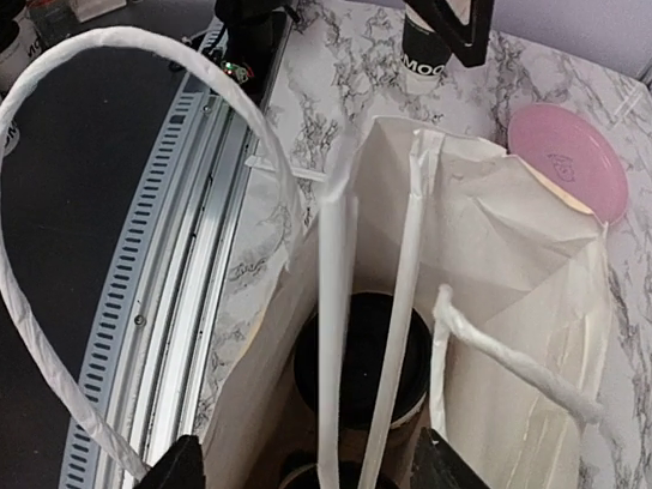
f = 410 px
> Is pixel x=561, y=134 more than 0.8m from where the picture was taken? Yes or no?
no
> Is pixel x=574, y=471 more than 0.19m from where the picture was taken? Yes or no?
no
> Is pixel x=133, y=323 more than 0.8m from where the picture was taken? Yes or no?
no
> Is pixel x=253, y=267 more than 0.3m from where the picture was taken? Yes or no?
yes
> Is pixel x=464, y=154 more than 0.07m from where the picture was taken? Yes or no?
yes
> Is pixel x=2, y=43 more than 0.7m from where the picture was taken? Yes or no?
no
